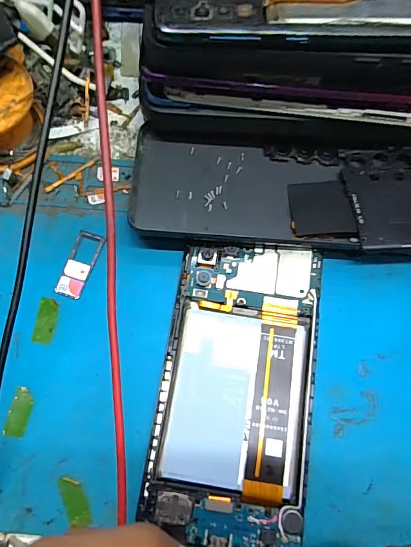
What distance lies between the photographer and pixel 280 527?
153 mm

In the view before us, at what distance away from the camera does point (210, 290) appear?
0.647 ft

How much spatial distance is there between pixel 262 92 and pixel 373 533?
0.704ft

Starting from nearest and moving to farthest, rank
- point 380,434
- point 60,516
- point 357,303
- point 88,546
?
point 88,546
point 60,516
point 380,434
point 357,303

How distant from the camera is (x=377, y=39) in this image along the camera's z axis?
0.18 metres

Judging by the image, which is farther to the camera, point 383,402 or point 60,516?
point 383,402

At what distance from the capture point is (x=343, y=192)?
221 mm

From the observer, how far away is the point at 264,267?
0.668 feet

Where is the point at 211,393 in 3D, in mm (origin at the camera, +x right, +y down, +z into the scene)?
(3, 57, 174)

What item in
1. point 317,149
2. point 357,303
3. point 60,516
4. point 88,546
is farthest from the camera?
point 317,149

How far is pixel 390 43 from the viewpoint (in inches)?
7.09

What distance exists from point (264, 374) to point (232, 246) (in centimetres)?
6.9

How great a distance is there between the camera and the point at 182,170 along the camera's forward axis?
22.2 cm

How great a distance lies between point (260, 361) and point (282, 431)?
0.111 ft

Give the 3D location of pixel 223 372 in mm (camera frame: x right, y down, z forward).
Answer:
(9, 48, 178)

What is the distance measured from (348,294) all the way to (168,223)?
0.338 ft

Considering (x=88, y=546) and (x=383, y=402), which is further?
(x=383, y=402)

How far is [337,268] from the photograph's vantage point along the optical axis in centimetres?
21.2

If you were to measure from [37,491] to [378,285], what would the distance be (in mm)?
200

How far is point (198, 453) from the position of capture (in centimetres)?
16.3

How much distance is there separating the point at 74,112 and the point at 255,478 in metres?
0.23

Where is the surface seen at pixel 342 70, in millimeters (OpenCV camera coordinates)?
(62, -90, 192)

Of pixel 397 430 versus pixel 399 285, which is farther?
pixel 399 285
